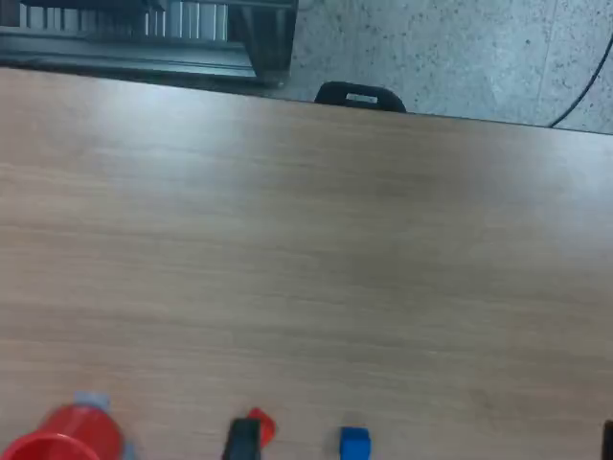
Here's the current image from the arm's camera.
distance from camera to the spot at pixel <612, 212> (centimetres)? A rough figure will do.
55cm
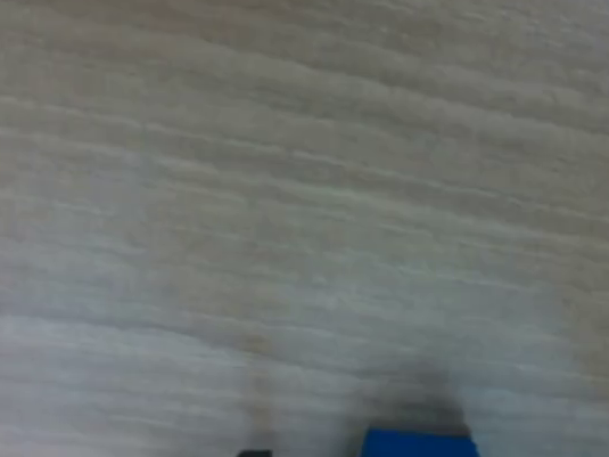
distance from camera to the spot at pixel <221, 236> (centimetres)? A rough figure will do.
13cm
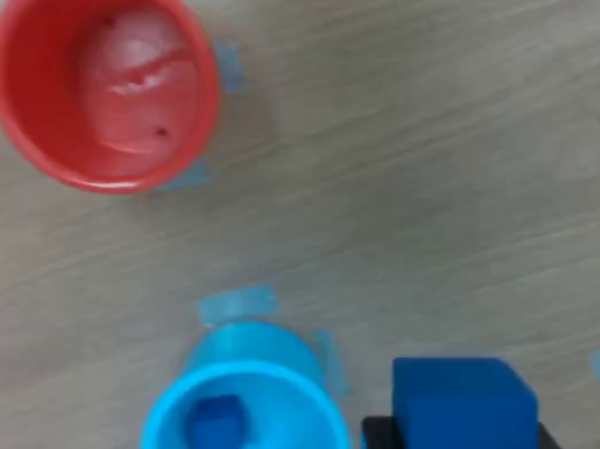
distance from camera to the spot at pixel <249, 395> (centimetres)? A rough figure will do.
41cm
